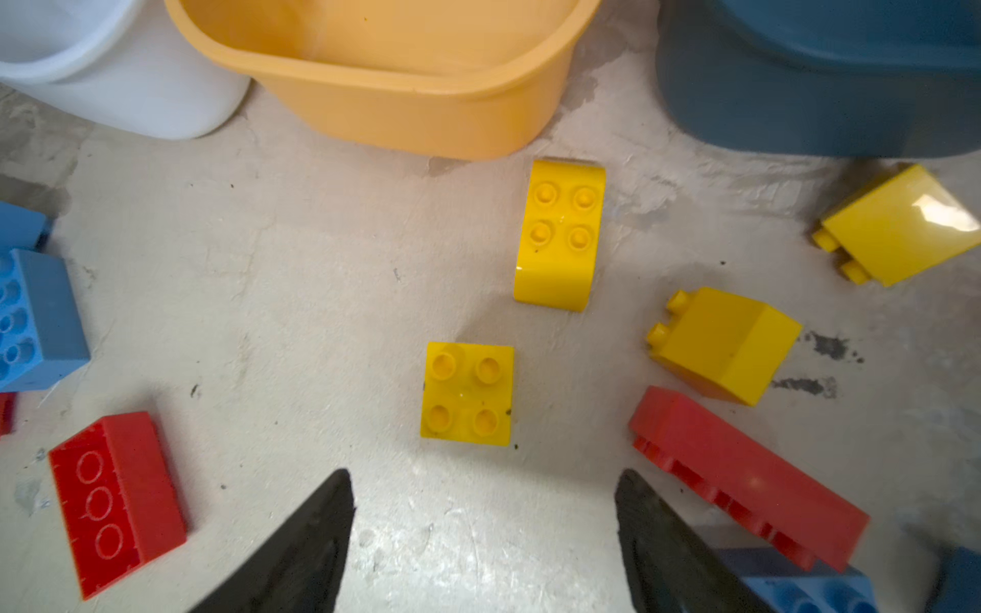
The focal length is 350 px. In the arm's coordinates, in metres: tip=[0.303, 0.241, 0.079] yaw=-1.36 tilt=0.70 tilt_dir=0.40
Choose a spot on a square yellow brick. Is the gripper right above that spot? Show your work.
Square yellow brick: pixel (467, 392)
Spot straight below the gripper: (501, 455)
Error right in the image ≈ -0.008 m
Error up in the image ≈ 0.026 m
Image right, in the arm's axes = (cos(yaw), sin(yaw)) = (cos(-1.36), sin(-1.36)) = (0.209, -0.978)
Image up, in the arm's axes = (-sin(yaw), cos(yaw)) = (0.978, 0.209)
Move = error right × image right + error up × image up = -0.008 × (0.209, -0.978) + 0.026 × (0.978, 0.209) = (0.024, 0.013) m
Target = tip + move = (0.303, 0.241) + (0.024, 0.013) = (0.327, 0.254) m
Length of the move = √(0.024² + 0.013²) = 0.027 m
Lined up (within 0.02 m)? 0.027 ≥ 0.02, so no
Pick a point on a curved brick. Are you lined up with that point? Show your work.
Curved brick: pixel (560, 234)
Spot straight below the gripper: (501, 455)
Error right in the image ≈ 0.028 m
Error up in the image ≈ 0.086 m
Image right, in the arm's axes = (cos(yaw), sin(yaw)) = (cos(-1.36), sin(-1.36)) = (0.209, -0.978)
Image up, in the arm's axes = (-sin(yaw), cos(yaw)) = (0.978, 0.209)
Move = error right × image right + error up × image up = 0.028 × (0.209, -0.978) + 0.086 × (0.978, 0.209) = (0.090, -0.009) m
Target = tip + move = (0.303, 0.241) + (0.090, -0.009) = (0.393, 0.232) m
Length of the move = √(0.090² + (-0.009)²) = 0.090 m
Lined up (within 0.02 m)? 0.090 ≥ 0.02, so no
